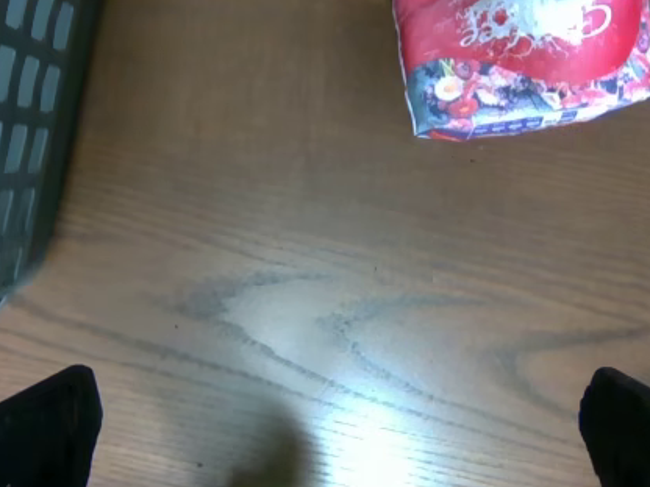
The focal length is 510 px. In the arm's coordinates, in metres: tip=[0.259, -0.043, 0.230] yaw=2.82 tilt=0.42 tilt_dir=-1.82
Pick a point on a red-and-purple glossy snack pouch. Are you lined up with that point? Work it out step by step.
Red-and-purple glossy snack pouch: at (525, 14)
Spot straight below the gripper: (346, 255)
Error right in the image ≈ 0.092 m
Error up in the image ≈ 0.135 m
Image right, in the arm's axes = (cos(yaw), sin(yaw)) = (cos(2.82), sin(2.82)) = (-0.949, 0.316)
Image up, in the arm's axes = (-sin(yaw), cos(yaw)) = (-0.316, -0.949)
Move = error right × image right + error up × image up = 0.092 × (-0.949, 0.316) + 0.135 × (-0.316, -0.949) = (-0.130, -0.099) m
Goal = tip + move = (0.259, -0.043) + (-0.130, -0.099) = (0.129, -0.142) m
Length of the move = √((-0.130)² + (-0.099)²) = 0.163 m
Lined up (within 0.02 m)? 0.163 ≥ 0.02, so no
